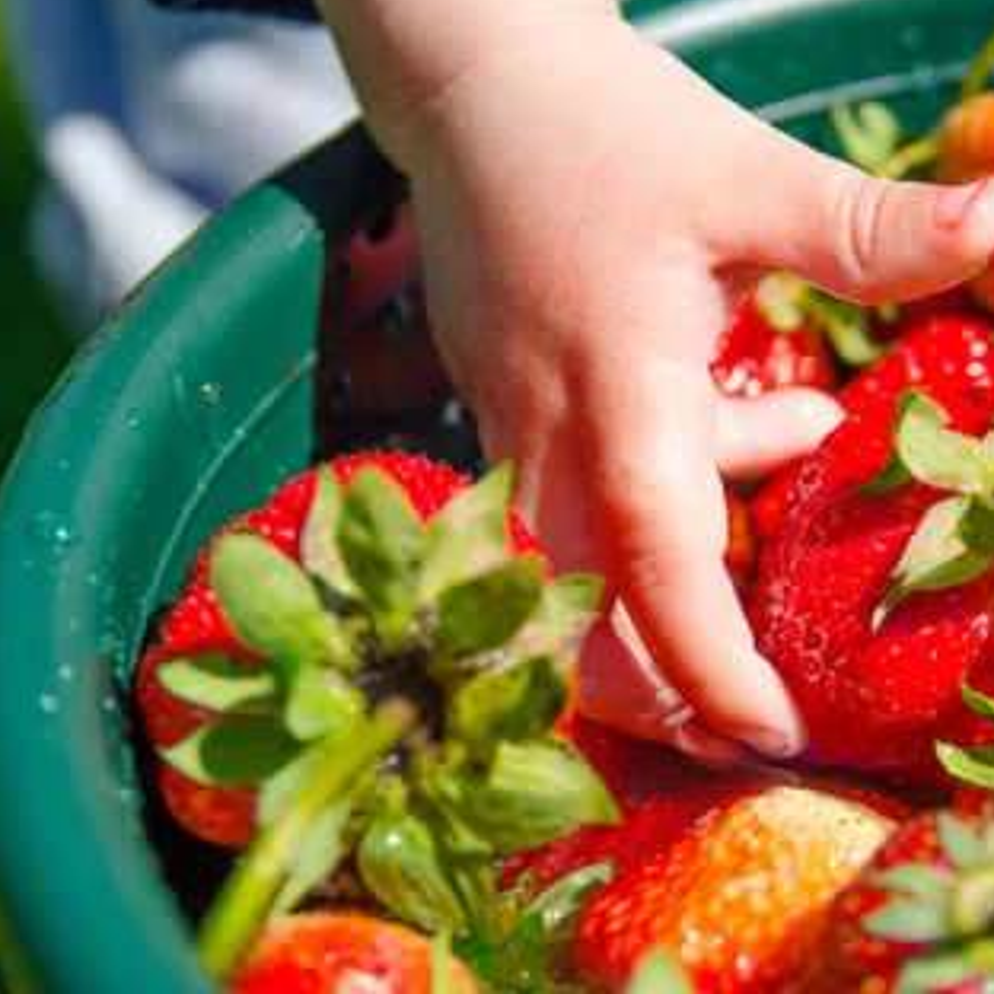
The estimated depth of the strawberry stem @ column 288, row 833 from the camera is 29.0cm.
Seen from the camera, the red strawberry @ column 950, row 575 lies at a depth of 32.6cm.
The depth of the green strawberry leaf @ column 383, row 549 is 30.2cm.
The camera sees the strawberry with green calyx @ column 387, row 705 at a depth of 30.2cm.
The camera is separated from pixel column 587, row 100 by 35.3cm.
